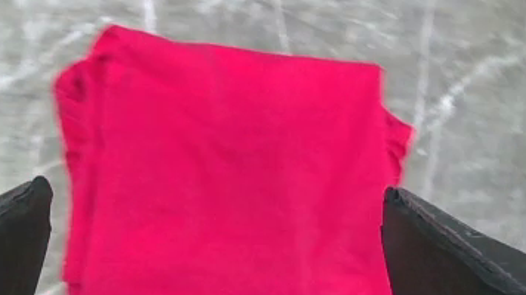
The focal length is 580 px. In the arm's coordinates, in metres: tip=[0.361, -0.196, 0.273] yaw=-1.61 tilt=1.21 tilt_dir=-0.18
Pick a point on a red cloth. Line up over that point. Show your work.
Red cloth: pixel (231, 170)
Where the gripper would land: (94, 259)
Gap right in the picture ≈ 0.086 m
Gap up in the picture ≈ 0.063 m
Picture right, in the arm's axes = (cos(yaw), sin(yaw)) = (cos(-1.61), sin(-1.61)) = (-0.039, -0.999)
Picture up, in the arm's axes = (-sin(yaw), cos(yaw)) = (0.999, -0.039)
Move = gap right × picture right + gap up × picture up = 0.086 × (-0.039, -0.999) + 0.063 × (0.999, -0.039) = (0.060, -0.088) m
New position = tip + move = (0.361, -0.196) + (0.060, -0.088) = (0.421, -0.284) m
Distance to move = √(0.060² + (-0.088)²) = 0.107 m
Lined up already (within 0.02 m)? 0.107 ≥ 0.02, so no
